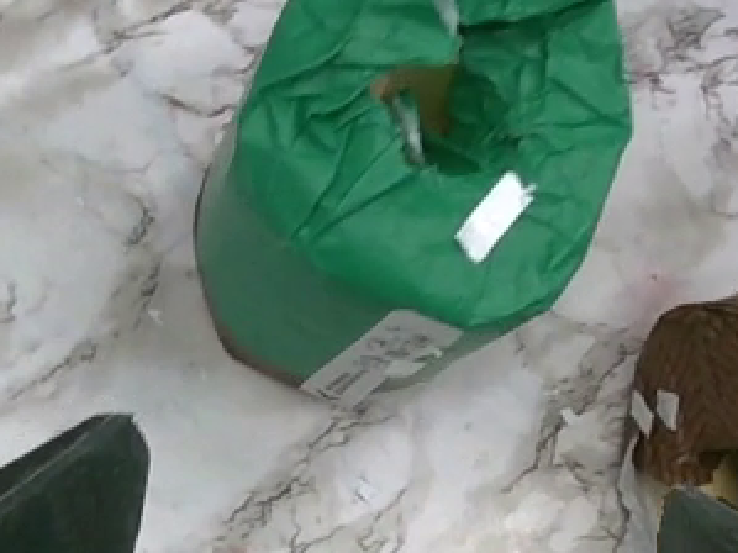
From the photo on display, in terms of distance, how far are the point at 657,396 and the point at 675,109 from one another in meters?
0.158

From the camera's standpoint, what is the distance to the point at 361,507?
338mm

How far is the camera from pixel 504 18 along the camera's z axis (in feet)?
0.851

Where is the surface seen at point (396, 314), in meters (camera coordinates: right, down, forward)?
(0.007, 0.010, 0.250)

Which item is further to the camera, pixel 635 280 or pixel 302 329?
pixel 635 280

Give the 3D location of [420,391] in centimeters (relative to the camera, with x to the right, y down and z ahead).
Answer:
(2.0, 4.3, 36.1)

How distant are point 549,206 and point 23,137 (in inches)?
7.24

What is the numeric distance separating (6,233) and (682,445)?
0.818ft

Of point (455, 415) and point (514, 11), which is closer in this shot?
point (514, 11)

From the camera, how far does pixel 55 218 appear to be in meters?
0.332

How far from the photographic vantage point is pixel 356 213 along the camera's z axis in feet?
0.783

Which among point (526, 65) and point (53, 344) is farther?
point (53, 344)

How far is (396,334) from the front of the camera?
261mm

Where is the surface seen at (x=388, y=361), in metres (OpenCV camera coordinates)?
(0.006, 0.025, 0.285)

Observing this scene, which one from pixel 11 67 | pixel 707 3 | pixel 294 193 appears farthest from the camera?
pixel 707 3

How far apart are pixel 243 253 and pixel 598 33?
0.114 m

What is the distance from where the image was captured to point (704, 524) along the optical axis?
4.92 inches

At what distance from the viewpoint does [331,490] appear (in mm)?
336

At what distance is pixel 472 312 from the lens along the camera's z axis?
24.8cm

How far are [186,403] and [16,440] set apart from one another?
0.055 metres

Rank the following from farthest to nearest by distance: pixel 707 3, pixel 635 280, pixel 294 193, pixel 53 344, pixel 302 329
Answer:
pixel 707 3, pixel 635 280, pixel 53 344, pixel 302 329, pixel 294 193

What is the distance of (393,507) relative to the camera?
0.342 meters

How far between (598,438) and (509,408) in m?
0.042
